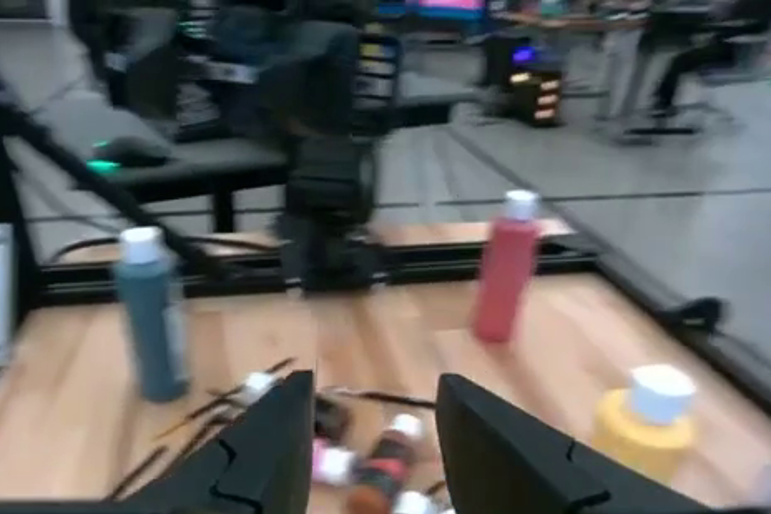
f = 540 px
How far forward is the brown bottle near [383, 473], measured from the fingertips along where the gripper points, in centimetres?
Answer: 23.4 cm ahead.
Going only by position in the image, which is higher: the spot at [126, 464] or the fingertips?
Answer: In the image, the fingertips appear higher than the spot at [126, 464].
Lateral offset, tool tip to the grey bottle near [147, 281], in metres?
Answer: I'd say 0.155 m to the left.
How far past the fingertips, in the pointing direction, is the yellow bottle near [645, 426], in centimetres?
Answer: That'd be 15.9 cm.
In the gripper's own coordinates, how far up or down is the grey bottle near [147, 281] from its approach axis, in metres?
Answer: The TCP, moving up or down in the tool frame to center on the grey bottle near [147, 281], needs to go 0.083 m down.
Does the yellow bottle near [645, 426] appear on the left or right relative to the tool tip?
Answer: Pretty sure it's right.
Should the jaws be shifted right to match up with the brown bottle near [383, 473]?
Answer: yes
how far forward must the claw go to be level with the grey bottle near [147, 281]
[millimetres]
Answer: Close to 318 mm.
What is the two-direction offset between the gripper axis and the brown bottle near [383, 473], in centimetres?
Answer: It's 3.2 cm to the right and 20.4 cm down.
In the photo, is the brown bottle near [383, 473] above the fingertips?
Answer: No.
